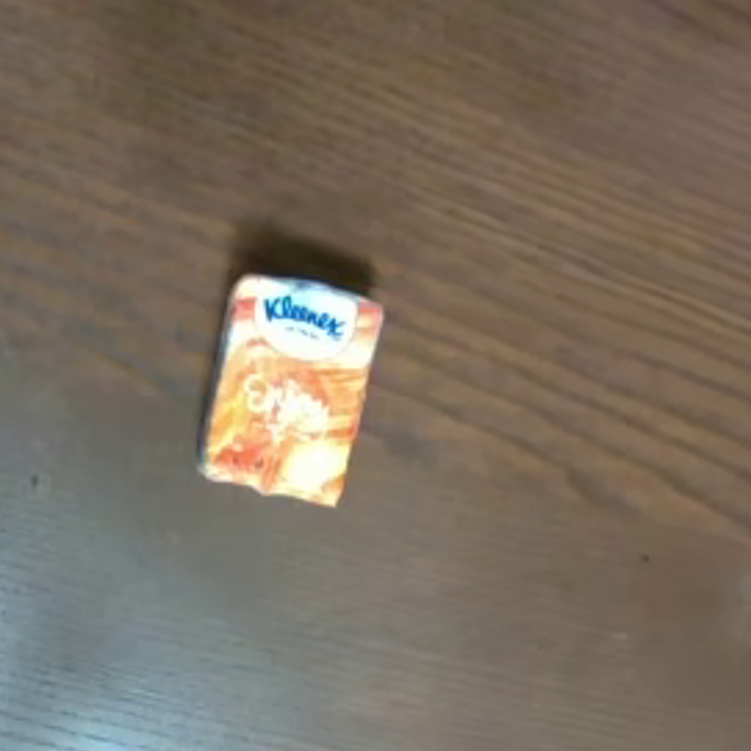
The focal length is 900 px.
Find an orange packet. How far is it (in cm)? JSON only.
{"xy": [300, 328], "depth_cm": 31.0}
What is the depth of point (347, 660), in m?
0.37
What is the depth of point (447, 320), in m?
0.35
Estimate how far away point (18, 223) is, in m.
0.32
